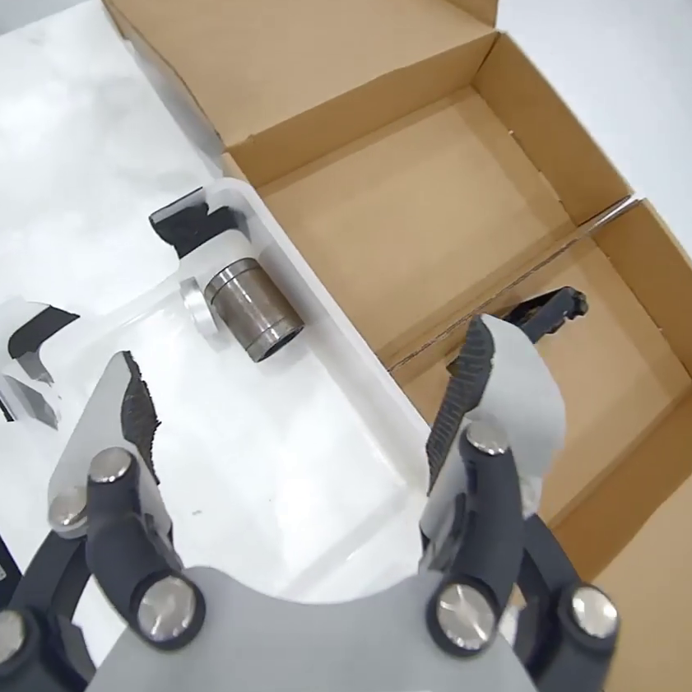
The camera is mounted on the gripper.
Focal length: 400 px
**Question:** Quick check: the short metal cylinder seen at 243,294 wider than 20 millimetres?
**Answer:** yes

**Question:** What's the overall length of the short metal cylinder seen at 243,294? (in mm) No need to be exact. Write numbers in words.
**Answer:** seventy-three millimetres

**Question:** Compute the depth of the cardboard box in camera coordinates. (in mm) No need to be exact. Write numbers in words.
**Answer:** three hundred forty-nine millimetres

